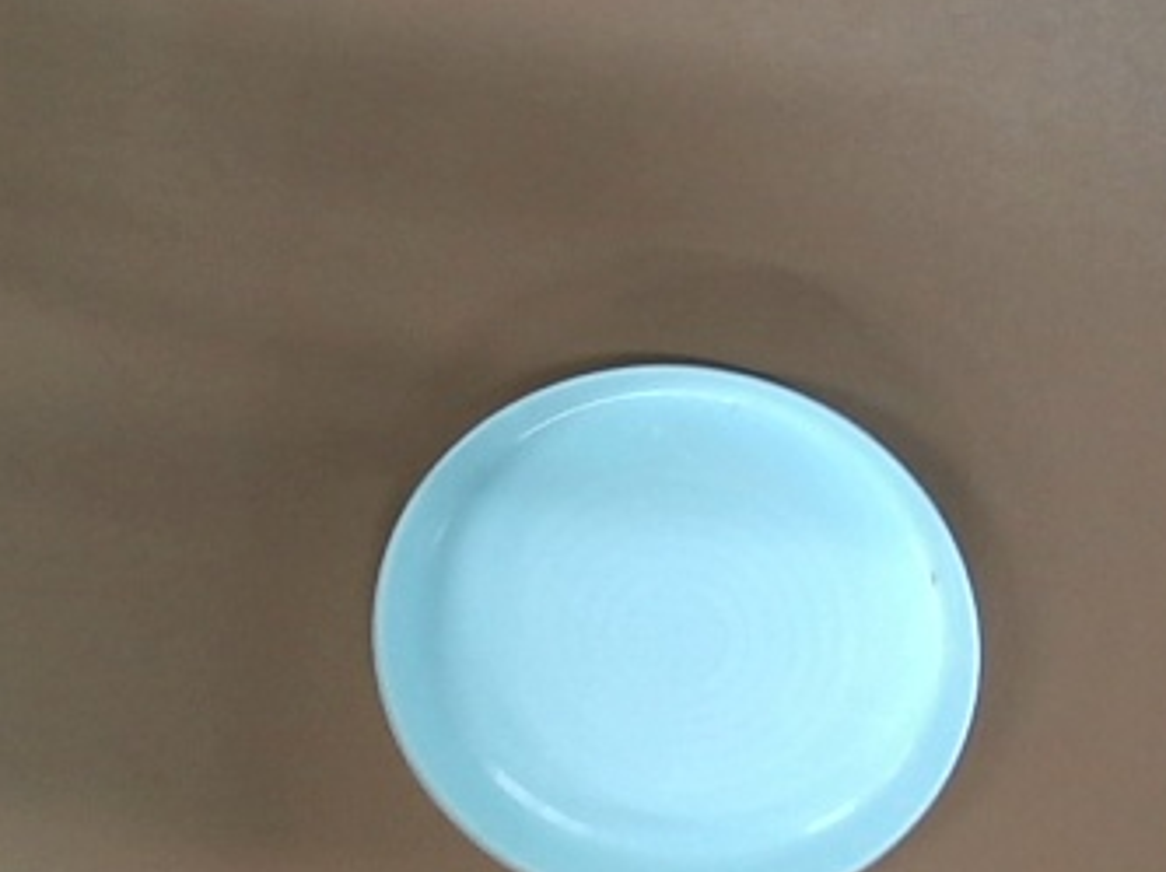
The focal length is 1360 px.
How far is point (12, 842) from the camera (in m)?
0.483
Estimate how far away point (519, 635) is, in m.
0.434
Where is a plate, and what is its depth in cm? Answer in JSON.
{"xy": [677, 611], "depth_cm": 42.5}
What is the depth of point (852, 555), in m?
0.411
